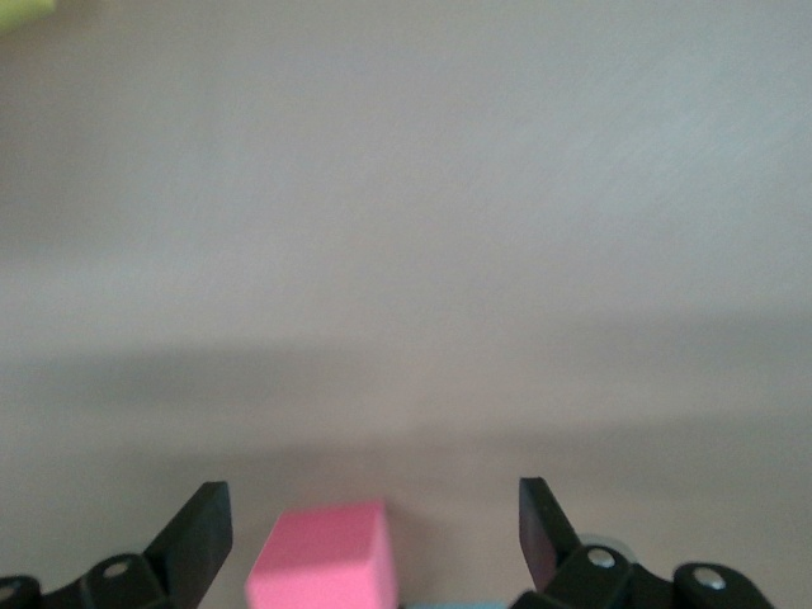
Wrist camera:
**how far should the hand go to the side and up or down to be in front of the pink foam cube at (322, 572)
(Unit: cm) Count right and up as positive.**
(-2.8, -7.0)

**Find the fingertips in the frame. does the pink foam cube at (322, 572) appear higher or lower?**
lower

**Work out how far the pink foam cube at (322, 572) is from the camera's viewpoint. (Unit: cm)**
22.5

